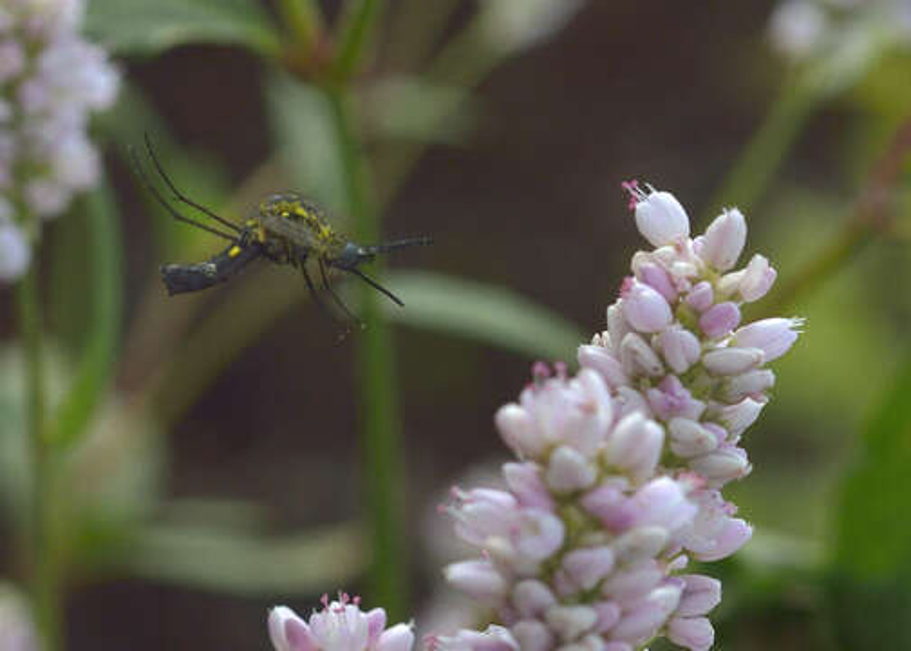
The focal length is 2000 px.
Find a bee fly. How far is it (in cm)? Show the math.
Position in the image: (268, 241)
Edge pixels: (149, 190), (431, 241)
Span in the image = √((431 − 149)² + (241 − 190)²) = 287 px
Physical span ≈ 1.5 cm
Depth = focal length × physical span ÷ span in the image = 2000 × 1.5 ÷ 287 = 10.5 cm
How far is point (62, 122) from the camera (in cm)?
12.6
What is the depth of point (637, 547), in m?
0.085
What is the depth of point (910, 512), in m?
0.138
